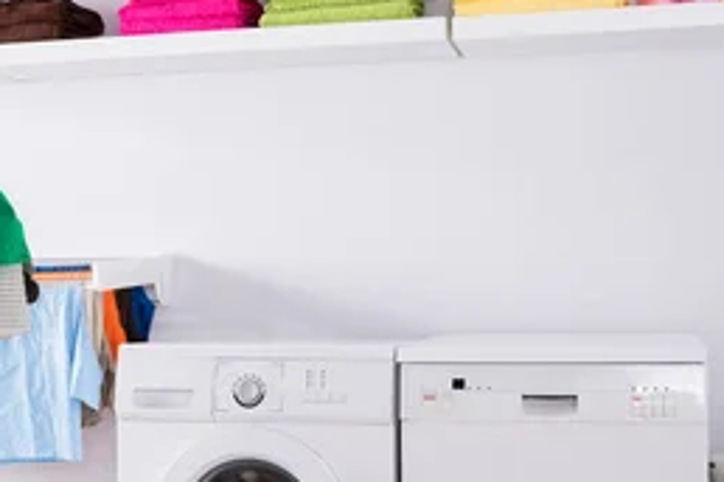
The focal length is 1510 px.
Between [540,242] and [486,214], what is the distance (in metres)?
0.14

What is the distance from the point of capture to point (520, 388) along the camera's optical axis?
2793 mm

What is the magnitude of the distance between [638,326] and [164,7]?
4.14 feet

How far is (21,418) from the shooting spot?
10.6 feet

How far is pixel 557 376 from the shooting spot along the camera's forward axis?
278cm

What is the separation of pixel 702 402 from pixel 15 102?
73.0 inches

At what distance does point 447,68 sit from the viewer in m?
3.43

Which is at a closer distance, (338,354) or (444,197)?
(338,354)

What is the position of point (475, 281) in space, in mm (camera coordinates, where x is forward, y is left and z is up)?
(3403, -254, -92)

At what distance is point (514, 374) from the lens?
9.19 ft

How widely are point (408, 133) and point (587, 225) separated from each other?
1.50 ft

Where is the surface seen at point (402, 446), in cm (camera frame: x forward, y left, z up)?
(286, -8, -39)

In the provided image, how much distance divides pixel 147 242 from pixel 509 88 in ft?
3.03

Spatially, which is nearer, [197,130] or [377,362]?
[377,362]

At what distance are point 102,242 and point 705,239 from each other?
4.59 feet

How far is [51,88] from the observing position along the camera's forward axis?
3.66 meters

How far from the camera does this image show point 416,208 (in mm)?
3444

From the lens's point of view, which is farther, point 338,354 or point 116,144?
point 116,144

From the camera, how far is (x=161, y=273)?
11.4ft

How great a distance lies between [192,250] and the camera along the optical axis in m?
3.56

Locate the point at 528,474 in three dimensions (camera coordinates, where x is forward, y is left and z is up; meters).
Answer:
(2.78, -0.31, -0.43)
